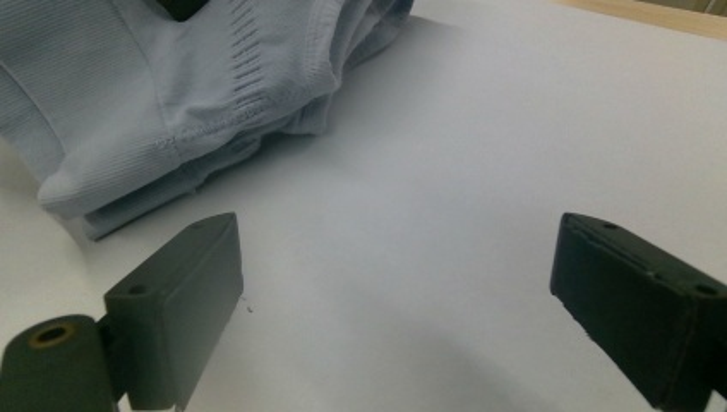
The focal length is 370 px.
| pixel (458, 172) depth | 20 centimetres. |
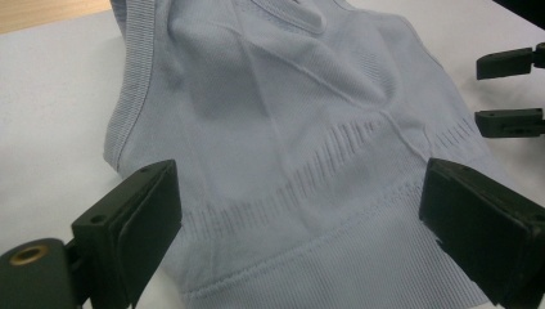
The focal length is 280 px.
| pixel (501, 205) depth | 6 centimetres. |
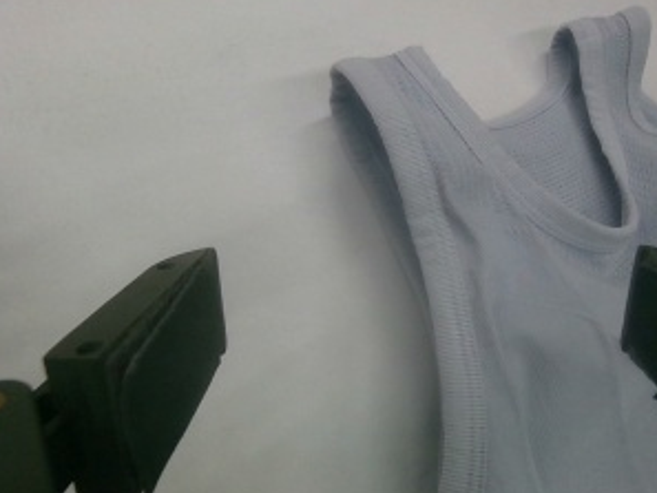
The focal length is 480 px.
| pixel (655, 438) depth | 20 centimetres. |
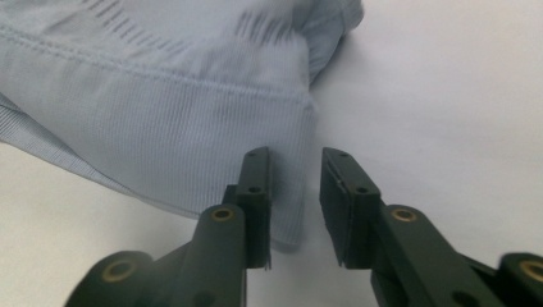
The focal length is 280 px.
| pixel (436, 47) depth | 17 centimetres. |
